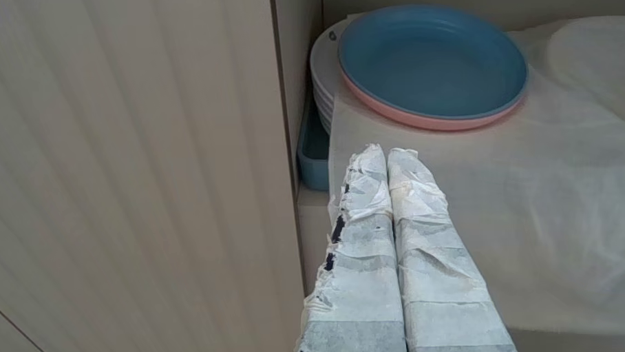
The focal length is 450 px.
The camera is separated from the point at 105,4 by 28.5cm.
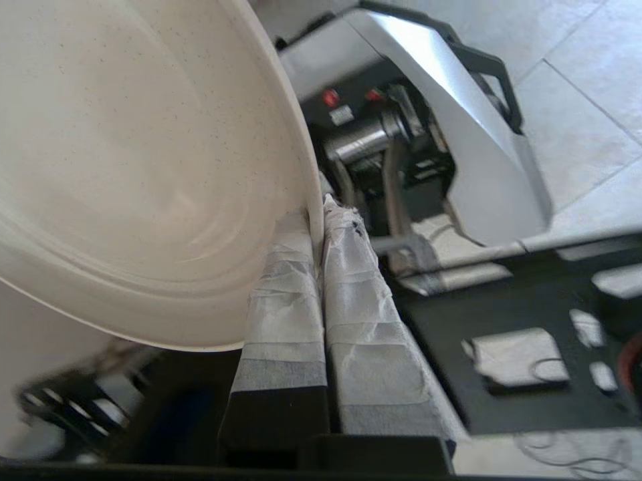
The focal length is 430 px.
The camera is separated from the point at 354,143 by 91.5cm.
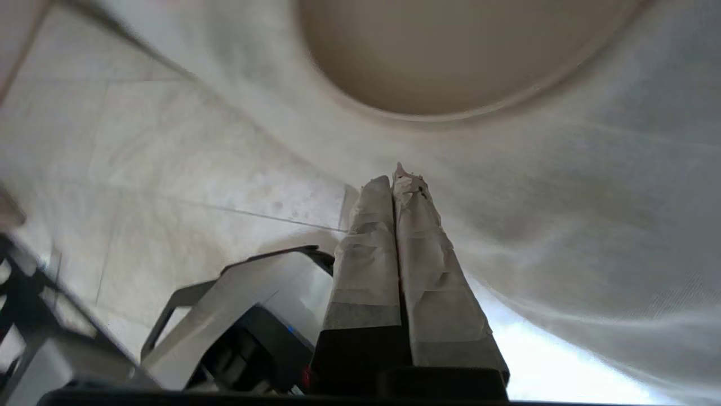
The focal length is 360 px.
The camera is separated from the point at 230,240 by 97.2cm.
